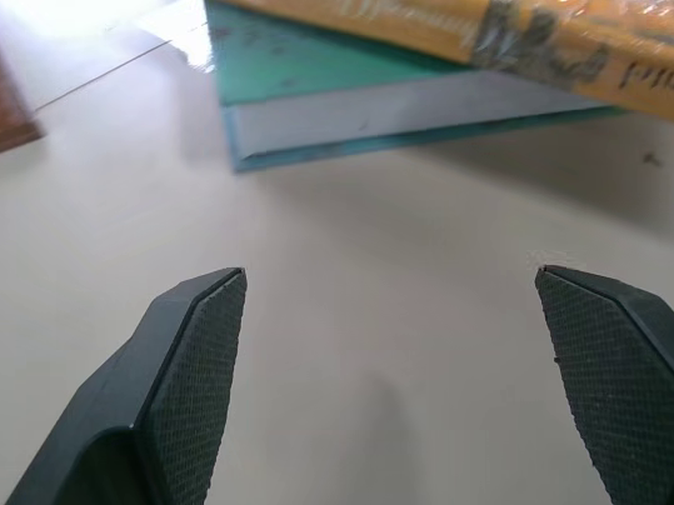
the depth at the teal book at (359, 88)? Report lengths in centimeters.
17.1 centimetres
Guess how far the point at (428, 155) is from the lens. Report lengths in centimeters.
19.6 centimetres
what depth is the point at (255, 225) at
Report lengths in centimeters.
17.8 centimetres
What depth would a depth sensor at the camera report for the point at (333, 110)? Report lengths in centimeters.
17.9 centimetres
